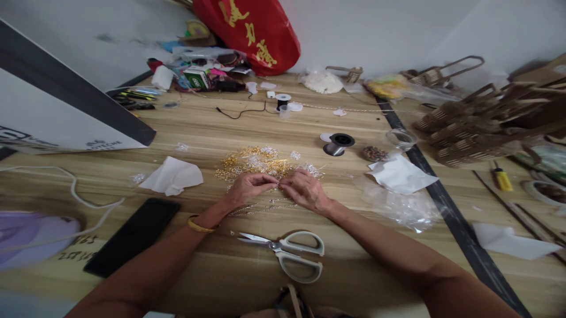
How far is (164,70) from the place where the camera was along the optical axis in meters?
0.581

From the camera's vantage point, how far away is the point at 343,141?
0.378 meters

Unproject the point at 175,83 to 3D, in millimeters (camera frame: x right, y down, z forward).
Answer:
(-463, -471, 621)

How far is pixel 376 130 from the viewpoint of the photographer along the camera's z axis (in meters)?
0.507

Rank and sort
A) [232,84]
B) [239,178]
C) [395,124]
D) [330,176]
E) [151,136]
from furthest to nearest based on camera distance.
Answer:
[232,84]
[395,124]
[151,136]
[330,176]
[239,178]

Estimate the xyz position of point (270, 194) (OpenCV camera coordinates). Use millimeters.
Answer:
(-18, 108, 336)

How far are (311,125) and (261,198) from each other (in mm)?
384

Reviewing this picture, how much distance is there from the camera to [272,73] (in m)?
0.722

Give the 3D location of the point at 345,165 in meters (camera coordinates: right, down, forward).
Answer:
(0.200, 0.013, 0.406)

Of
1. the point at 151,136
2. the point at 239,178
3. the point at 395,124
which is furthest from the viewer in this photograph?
the point at 395,124

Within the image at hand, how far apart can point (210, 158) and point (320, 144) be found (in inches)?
13.53

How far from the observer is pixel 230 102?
566 mm

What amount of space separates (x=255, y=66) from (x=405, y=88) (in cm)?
70.6

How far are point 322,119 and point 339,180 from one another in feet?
1.081

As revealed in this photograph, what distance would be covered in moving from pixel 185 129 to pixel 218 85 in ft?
1.027

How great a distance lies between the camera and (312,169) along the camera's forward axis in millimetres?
386

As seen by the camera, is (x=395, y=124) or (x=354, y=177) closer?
(x=354, y=177)

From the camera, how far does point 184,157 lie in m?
0.396

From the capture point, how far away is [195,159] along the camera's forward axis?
1.291 feet

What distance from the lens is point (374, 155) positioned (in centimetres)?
39.3

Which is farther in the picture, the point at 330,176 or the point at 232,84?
the point at 232,84

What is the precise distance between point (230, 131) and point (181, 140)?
0.501ft

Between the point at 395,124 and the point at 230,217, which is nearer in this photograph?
the point at 230,217
